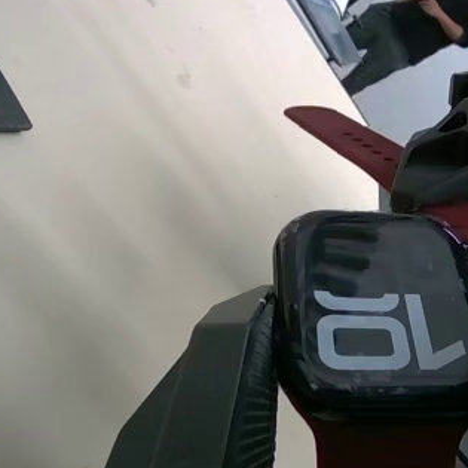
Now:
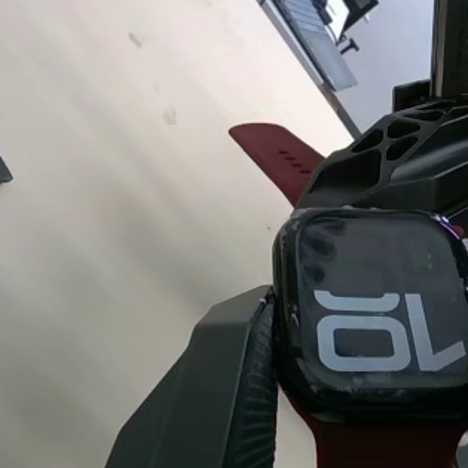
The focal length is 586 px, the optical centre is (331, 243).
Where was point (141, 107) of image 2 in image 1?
[157, 66]
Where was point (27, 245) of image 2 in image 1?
[48, 197]
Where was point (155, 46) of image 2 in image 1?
[169, 6]
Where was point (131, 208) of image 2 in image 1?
[149, 167]
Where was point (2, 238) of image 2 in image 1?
[23, 188]
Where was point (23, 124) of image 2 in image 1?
[42, 74]
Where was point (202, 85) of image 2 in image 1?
[216, 49]
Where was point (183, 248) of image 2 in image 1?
[200, 210]
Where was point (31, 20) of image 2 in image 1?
out of view
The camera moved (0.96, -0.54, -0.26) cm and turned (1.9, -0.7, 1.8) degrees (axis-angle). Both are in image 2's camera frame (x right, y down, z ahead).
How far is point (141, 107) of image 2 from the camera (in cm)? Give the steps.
In image 1: (157, 66)
Lens distortion: small
Without the rotation = (157, 66) rotated by (-1.9, 0.7, -1.8) degrees = (161, 93)
Parallax in x = 161 - 141 = 20 px
Pixels from centre = 161 - 331 = -170 px
Depth = (focal length * move right - pixels from centre * move ahead) / parallax = (586 * 0.96 - (-170) * (-0.26)) / 20 = (562.56 - 44.2) / 20 = 518.36 / 20 = 25.9 cm
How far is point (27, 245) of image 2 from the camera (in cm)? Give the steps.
In image 1: (48, 197)
Lens distortion: small
Without the rotation = (48, 197) rotated by (-1.9, 0.7, -1.8) degrees = (56, 225)
Parallax in x = 56 - 27 = 29 px
Pixels from centre = 56 - 331 = -275 px
Depth = (focal length * move right - pixels from centre * move ahead) / parallax = (586 * 0.96 - (-275) * (-0.26)) / 29 = (562.56 - 71.5) / 29 = 491.06 / 29 = 16.9 cm
